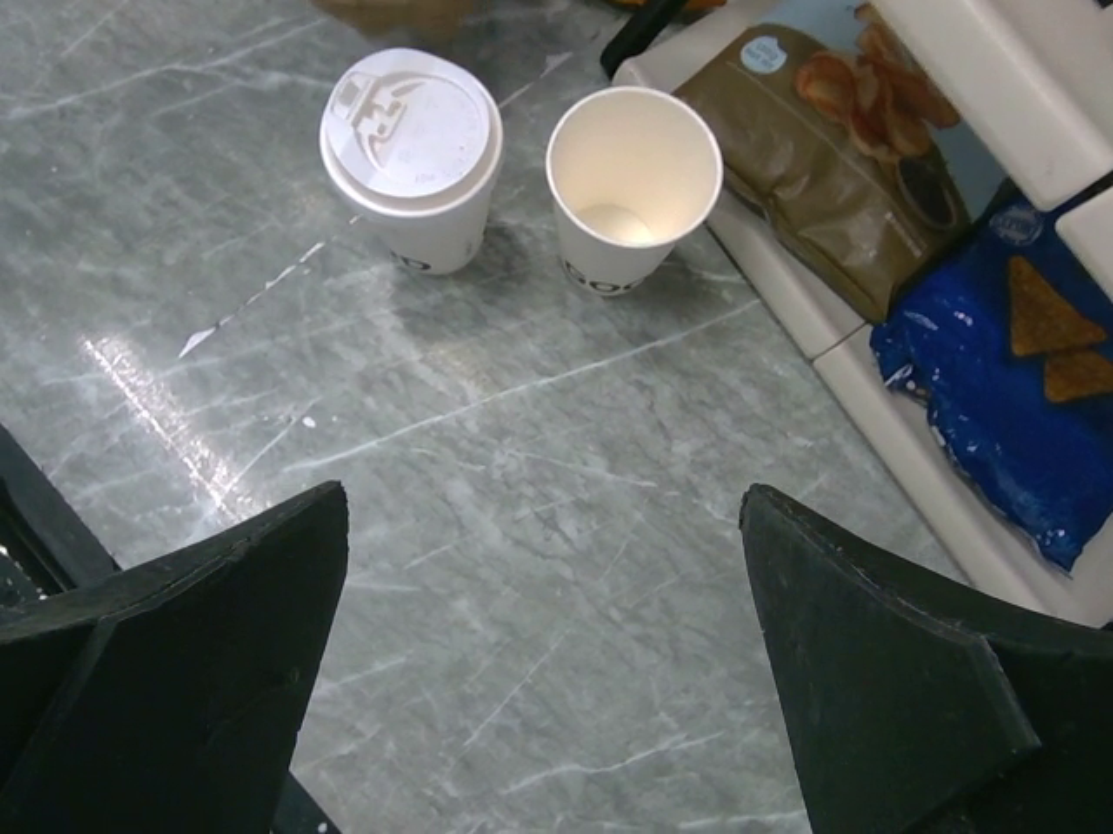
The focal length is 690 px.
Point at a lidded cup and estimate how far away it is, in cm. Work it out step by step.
Location: (413, 139)
Edges: (386, 245), (429, 55)
Size in the image = √((429 − 386)² + (245 − 55)²) = 195 px
Actual size ≈ 9.6 cm
Distance = focal length × actual size ÷ size in the image = 690 × 9.6 ÷ 195 = 34.0 cm
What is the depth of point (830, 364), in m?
0.43
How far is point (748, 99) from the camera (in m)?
0.41
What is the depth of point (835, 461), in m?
0.44
